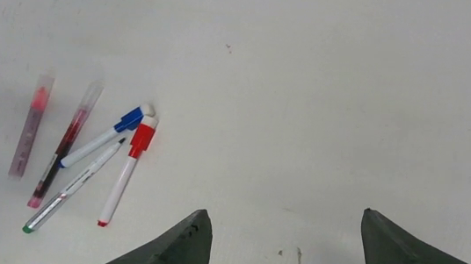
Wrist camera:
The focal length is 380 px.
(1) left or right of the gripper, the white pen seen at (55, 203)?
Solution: left
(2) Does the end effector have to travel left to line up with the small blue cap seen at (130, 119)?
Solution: yes
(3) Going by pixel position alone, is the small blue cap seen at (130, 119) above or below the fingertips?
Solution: above
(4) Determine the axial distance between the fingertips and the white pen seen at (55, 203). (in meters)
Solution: 0.133 meters
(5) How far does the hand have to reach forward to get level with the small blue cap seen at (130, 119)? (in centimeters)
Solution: 19.4 centimeters
